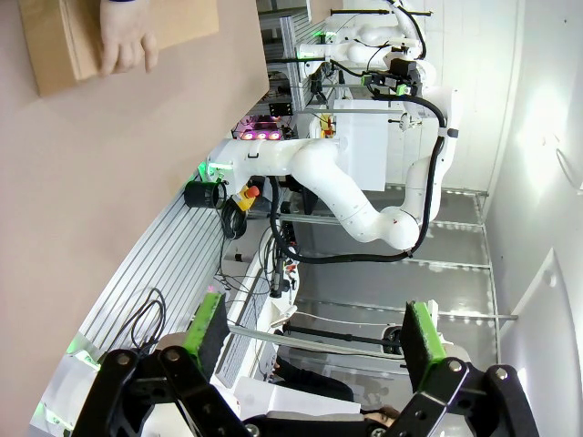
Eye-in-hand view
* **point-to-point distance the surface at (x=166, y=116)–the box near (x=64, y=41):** 0.33 m
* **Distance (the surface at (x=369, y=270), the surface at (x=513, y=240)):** 1.66 m
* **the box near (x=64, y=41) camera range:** 0.28 m
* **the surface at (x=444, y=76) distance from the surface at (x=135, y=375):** 4.10 m
